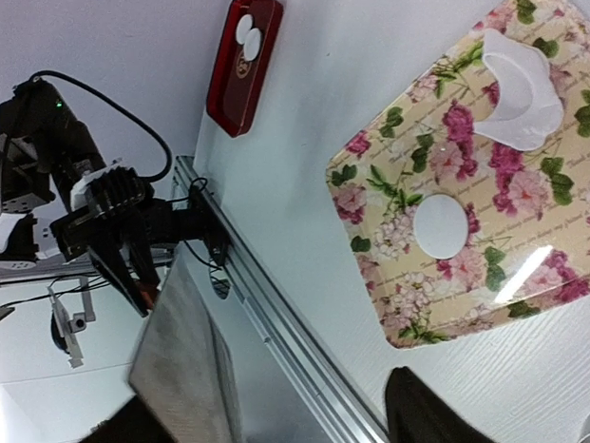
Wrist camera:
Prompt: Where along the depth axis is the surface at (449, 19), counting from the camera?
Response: 23.0 centimetres

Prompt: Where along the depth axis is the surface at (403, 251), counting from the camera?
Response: 30.0 centimetres

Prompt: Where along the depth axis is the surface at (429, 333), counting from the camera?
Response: 27.8 centimetres

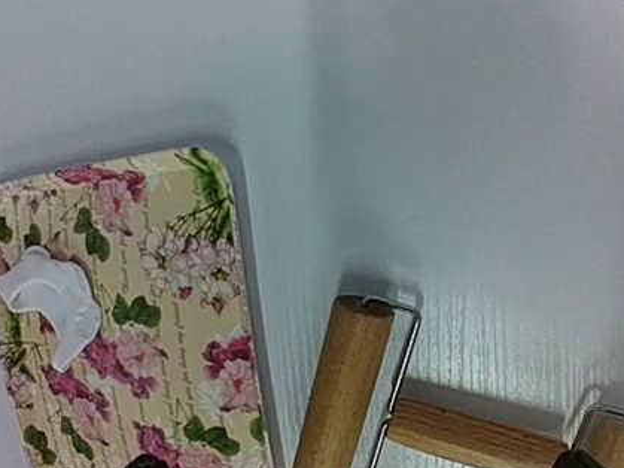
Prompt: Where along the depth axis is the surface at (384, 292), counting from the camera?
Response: 25.2 centimetres

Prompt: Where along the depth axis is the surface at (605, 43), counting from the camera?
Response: 20.7 centimetres

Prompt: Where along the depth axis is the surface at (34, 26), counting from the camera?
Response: 30.9 centimetres

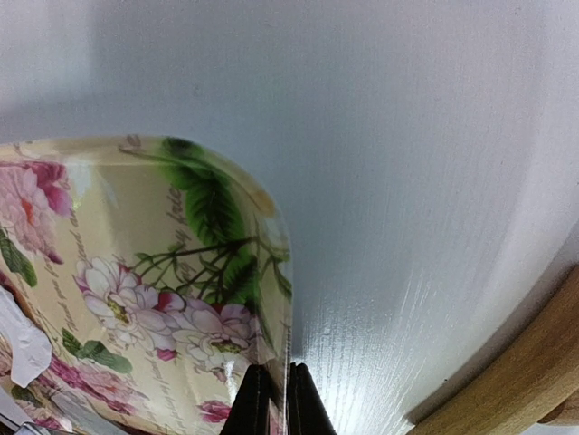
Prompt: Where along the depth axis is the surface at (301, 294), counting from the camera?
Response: 8.1 centimetres

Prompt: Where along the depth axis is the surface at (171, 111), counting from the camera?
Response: 6.2 centimetres

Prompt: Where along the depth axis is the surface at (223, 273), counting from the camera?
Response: 7.6 centimetres

